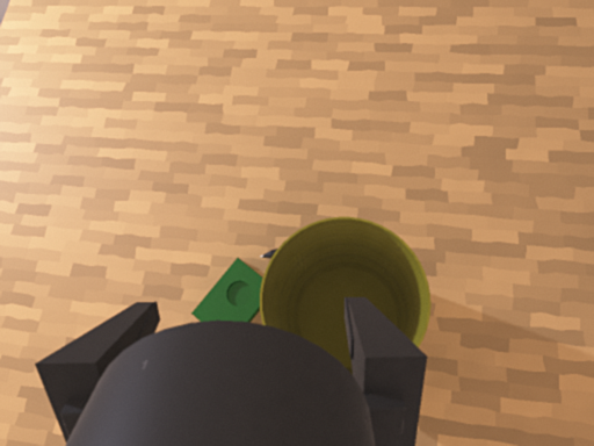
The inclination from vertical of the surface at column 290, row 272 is 3 deg.
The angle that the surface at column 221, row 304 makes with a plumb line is 89 deg.
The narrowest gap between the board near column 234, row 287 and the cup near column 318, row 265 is 2.1 cm.
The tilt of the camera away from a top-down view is 19 deg.
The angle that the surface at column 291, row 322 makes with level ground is 82 deg.
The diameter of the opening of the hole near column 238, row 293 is 2.1 cm.
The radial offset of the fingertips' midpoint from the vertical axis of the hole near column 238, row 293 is 6.4 cm.
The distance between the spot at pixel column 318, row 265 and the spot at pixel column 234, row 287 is 7.7 cm.
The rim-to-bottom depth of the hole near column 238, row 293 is 0.4 cm.
